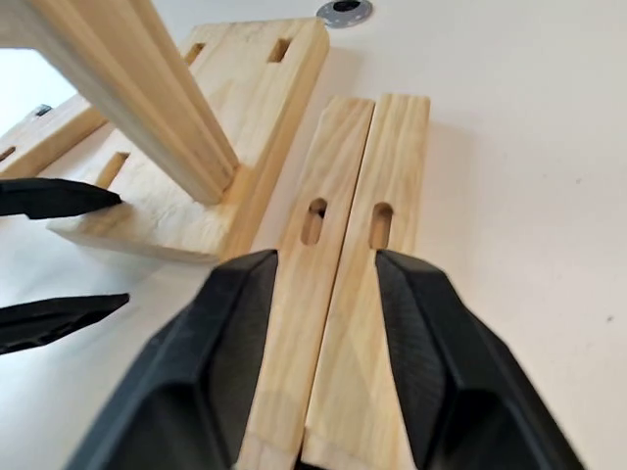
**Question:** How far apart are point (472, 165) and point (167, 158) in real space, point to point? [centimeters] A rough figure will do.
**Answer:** Somewhere around 16 centimetres.

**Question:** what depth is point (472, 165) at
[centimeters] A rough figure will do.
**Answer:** Roughly 17 centimetres from the viewpoint.

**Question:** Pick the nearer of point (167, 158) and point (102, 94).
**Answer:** It looks like point (102, 94) is nearer.

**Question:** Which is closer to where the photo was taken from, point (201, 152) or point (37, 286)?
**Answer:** Point (201, 152), I think.

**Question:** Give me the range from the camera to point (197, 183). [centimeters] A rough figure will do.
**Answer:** Maybe 16 centimetres.

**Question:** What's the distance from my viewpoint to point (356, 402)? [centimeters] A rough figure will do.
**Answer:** That's 12 centimetres.

